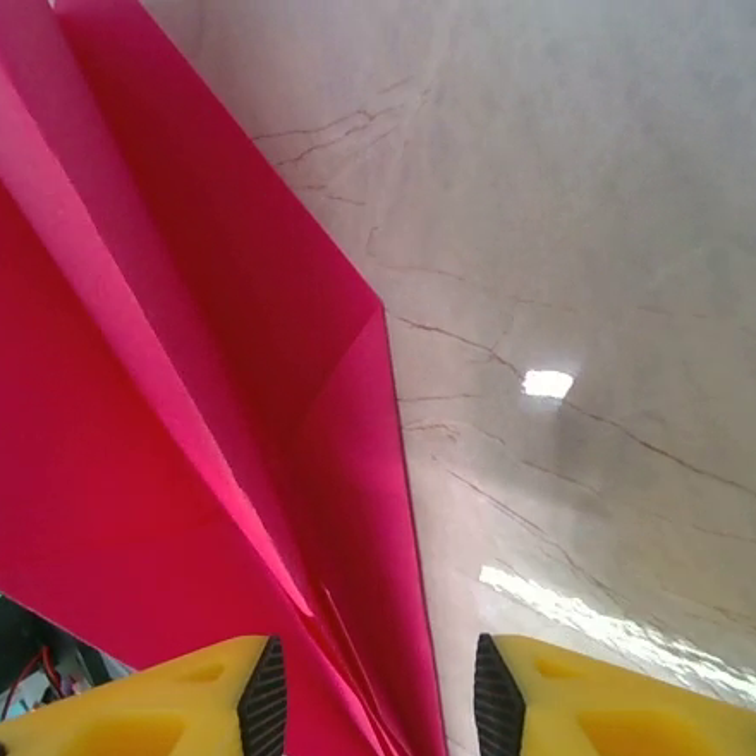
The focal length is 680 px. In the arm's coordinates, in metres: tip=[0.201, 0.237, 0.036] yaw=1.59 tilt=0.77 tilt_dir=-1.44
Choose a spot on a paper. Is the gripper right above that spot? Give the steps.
Paper: at (160, 347)
Where the gripper would land: (499, 563)
Offset right in the picture ≈ -0.057 m
Offset up in the picture ≈ 0.028 m
Picture right, in the arm's axes = (cos(yaw), sin(yaw)) = (cos(1.59), sin(1.59)) = (-0.019, 1.000)
Picture up, in the arm's axes = (-sin(yaw), cos(yaw)) = (-1.000, -0.019)
Move = offset right × picture right + offset up × picture up = -0.057 × (-0.019, 1.000) + 0.028 × (-1.000, -0.019) = (-0.027, -0.058) m
New position = tip + move = (0.201, 0.237) + (-0.027, -0.058) = (0.174, 0.179) m
Length of the move = √((-0.027)² + (-0.058)²) = 0.064 m
Lined up (within 0.02 m)? 0.064 ≥ 0.02, so no
